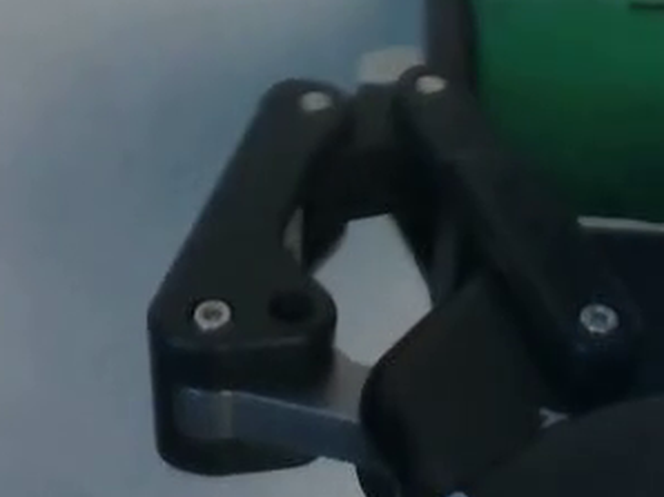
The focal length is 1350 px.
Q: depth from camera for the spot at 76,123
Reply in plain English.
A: Estimated at 296 millimetres.
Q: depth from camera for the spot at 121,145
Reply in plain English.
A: Estimated at 300 millimetres.
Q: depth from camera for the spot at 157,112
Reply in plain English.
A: Estimated at 294 millimetres.
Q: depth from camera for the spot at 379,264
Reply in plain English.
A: Estimated at 319 millimetres.
